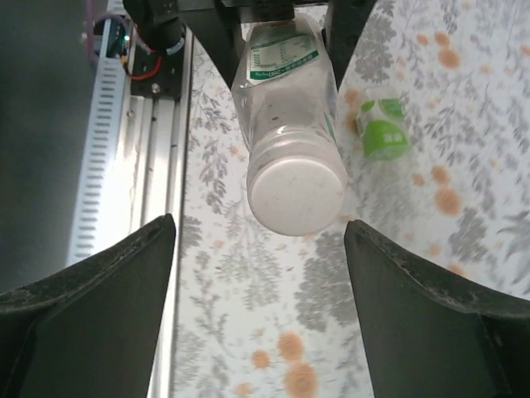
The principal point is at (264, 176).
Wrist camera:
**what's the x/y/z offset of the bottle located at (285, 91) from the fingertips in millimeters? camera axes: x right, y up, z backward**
(13, 63, -52)

